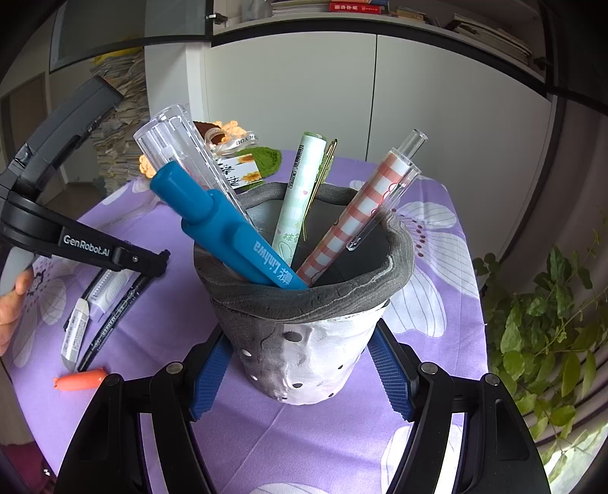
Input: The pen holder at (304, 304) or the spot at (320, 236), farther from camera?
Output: spot at (320, 236)
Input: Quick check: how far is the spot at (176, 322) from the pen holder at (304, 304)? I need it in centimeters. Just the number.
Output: 14.2
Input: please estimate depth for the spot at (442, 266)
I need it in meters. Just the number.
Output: 0.202
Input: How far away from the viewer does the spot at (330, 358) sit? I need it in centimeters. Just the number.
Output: 7.5
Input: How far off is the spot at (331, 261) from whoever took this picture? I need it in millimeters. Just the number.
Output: 95
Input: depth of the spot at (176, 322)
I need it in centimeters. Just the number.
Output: 15.3
